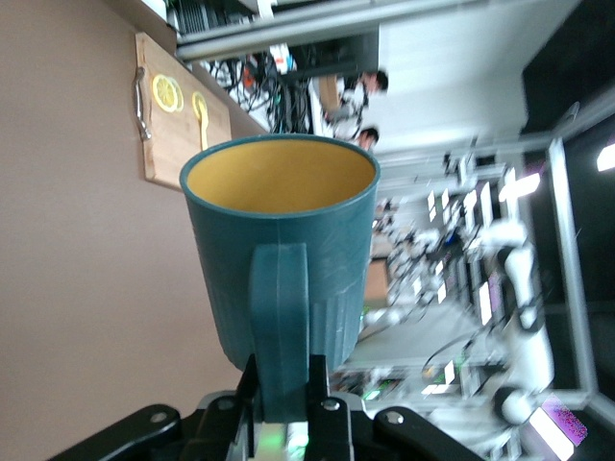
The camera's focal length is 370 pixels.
So which is further, the cup at x=280, y=254 or the surface at x=40, y=398? surface at x=40, y=398
Between the cup at x=280, y=254 and the surface at x=65, y=253, how far is it in millimeters? Just the number. 398
Is distance camera to the surface at x=141, y=55 smaller than 400 millimeters? Return a boolean. false
Which has the larger distance to the camera, the surface at x=145, y=66 or the surface at x=65, y=253? surface at x=145, y=66
Looking at this photo, what's the depth of the surface at x=515, y=303 in millimeters? Just the number. 1001
I need to know if the surface at x=154, y=211 is closer than 1000 millimeters to the camera. Return a boolean. true
From where this photo was taken, how far away is the surface at x=331, y=189 in millimeters? Just the number. 182
